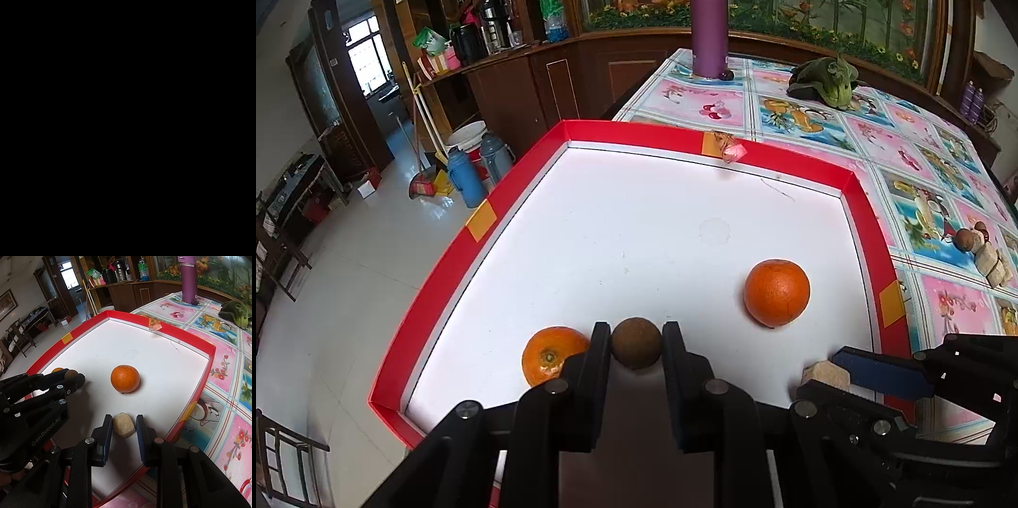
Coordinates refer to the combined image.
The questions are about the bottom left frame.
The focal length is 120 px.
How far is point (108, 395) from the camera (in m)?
0.148
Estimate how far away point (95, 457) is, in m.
0.064
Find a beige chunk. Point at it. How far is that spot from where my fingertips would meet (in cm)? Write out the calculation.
Where the fingertips would meet: at (125, 419), depth ≈ 12.9 cm
Beige chunk: at (124, 427), depth ≈ 11.1 cm
Ahead = object depth - fingertip depth = 11.1 - 12.9 = -1.8 cm
Right of the fingertips ≈ -0.1 cm
Down from the fingertips ≈ 0.3 cm
Distance = √(ahead² + right² + down²) = √((-1.8)² + (-0.1)² + 0.3²) = 1.8 cm
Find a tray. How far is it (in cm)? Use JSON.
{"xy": [209, 364], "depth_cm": 12.4}
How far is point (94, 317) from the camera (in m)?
0.234
